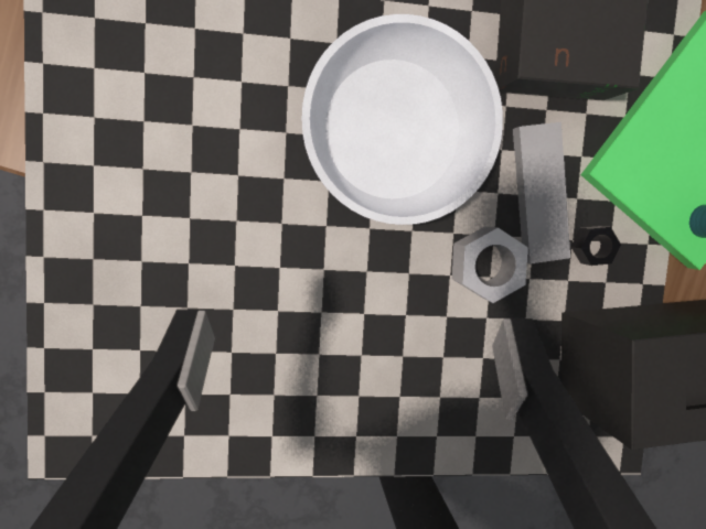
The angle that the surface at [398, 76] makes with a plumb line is 90°.
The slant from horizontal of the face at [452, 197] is 77°.
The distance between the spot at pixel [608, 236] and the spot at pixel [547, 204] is 36 millimetres.
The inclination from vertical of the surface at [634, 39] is 90°.
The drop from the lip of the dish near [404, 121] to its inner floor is 24 millimetres.
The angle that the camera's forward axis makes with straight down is 10°.
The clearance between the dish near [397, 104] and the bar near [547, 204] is 24 millimetres.
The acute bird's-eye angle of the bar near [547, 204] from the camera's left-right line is 83°.
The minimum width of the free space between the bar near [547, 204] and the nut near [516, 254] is 5 millimetres.
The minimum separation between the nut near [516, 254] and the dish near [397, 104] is 22 millimetres.
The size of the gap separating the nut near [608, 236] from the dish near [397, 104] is 71 millimetres.
